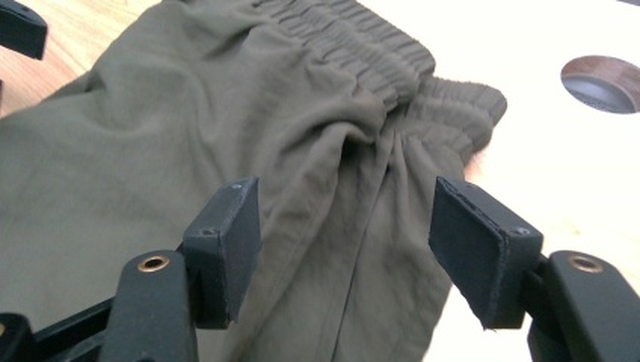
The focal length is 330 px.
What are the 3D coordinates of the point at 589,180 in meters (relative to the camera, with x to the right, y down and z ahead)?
(0.135, 0.000, 0.163)

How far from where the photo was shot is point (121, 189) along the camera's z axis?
15.1cm

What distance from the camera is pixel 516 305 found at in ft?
0.213

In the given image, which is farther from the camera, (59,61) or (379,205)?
(59,61)

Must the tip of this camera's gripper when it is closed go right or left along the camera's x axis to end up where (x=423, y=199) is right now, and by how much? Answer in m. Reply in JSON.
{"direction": "right", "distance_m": 0.035}

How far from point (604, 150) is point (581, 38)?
0.091 meters

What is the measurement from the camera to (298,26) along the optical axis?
0.575 feet

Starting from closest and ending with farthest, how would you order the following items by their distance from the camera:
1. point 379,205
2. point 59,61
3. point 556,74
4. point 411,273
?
point 411,273 < point 379,205 < point 556,74 < point 59,61

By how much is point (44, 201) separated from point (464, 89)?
0.210 metres

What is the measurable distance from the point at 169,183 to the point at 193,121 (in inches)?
1.32

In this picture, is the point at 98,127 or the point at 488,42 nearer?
the point at 98,127

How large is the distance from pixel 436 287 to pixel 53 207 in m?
0.167

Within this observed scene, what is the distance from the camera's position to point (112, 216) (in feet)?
0.479

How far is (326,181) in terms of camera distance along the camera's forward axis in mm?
135

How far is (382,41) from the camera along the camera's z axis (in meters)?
0.171

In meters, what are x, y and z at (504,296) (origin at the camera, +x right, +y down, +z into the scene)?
(0.037, 0.023, 0.065)

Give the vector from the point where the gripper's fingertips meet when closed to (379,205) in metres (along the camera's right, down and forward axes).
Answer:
(0.018, 0.005, 0.036)

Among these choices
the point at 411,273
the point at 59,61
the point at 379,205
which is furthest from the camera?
the point at 59,61

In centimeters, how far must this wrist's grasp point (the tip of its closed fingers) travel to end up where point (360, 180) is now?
4.5

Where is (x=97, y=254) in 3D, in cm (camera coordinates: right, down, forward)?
(-9.4, 3.1, 13.7)

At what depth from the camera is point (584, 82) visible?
0.197 metres

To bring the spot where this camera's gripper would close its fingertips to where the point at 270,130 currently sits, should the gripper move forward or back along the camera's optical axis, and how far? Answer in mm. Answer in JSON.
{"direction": "forward", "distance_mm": 42}

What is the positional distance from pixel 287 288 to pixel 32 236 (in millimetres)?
116

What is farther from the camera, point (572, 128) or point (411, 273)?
point (572, 128)

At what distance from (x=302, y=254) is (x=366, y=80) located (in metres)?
0.091

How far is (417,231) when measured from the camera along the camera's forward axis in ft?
0.417

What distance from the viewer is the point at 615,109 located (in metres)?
0.185
